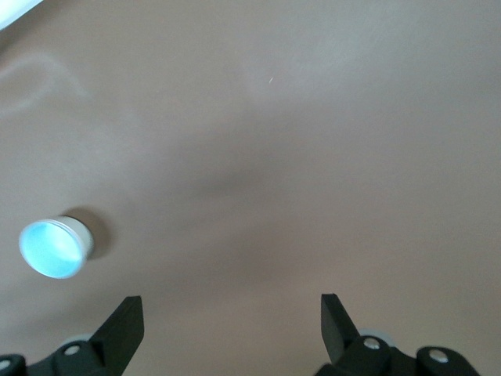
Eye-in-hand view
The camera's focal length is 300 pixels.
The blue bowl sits 618 mm from the camera.
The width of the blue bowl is 125 mm.
